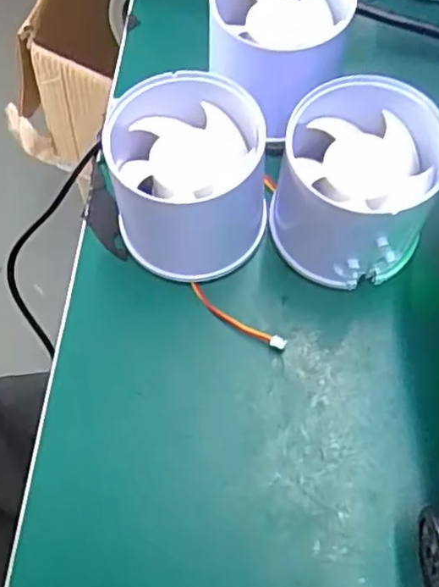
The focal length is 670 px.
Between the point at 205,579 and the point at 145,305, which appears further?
the point at 145,305

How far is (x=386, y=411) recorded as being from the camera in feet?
0.747

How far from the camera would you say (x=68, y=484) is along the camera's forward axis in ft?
0.717

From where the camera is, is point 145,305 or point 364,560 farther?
point 145,305

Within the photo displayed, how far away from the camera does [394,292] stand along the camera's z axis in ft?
0.805

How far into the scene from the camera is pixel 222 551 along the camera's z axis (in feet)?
0.702

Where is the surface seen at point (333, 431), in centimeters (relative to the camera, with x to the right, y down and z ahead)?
(3.8, 4.6, 22.6)

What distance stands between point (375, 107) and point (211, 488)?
0.137 meters

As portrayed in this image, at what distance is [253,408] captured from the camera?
0.229 meters

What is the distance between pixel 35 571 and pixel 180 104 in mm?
158

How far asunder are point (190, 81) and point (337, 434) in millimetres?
128

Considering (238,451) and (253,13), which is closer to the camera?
(238,451)

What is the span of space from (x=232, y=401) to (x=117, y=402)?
0.039 meters

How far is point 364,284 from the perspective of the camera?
245 millimetres

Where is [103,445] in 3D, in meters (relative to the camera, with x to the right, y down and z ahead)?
(-0.038, 0.050, 0.224)

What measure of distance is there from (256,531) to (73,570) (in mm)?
58

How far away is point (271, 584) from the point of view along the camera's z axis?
0.209m

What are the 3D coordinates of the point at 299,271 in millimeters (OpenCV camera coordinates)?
(30, -8, 248)

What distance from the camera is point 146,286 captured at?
0.819ft

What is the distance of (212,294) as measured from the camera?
250 millimetres

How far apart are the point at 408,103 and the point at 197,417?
0.127 meters
